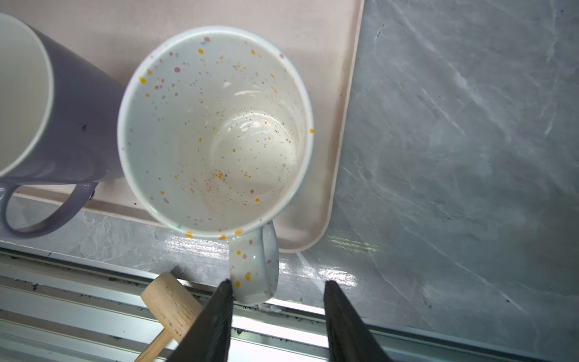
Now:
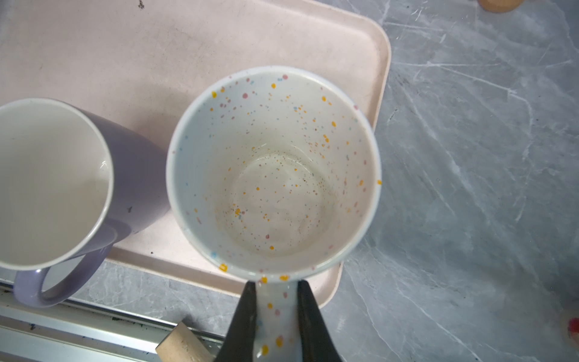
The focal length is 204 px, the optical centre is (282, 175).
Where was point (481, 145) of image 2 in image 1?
[491, 50]
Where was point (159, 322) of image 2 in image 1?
[151, 278]
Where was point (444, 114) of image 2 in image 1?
[442, 21]
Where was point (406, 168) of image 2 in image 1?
[400, 88]
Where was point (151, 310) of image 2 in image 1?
[139, 263]
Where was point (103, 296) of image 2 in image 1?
[93, 251]
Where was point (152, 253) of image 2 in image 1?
[135, 204]
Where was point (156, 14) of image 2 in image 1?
out of view
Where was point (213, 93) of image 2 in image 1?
moved
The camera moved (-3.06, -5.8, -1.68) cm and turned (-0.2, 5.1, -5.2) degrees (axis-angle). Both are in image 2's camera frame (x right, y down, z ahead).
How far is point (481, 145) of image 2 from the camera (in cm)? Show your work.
In image 1: (491, 50)
Lens distortion: small, but non-square pixels can throw off triangulation
Depth ≈ 21.2 cm
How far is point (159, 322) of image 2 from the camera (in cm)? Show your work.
In image 1: (151, 278)
Lens distortion: small, but non-square pixels can throw off triangulation
Depth ≈ 19.6 cm
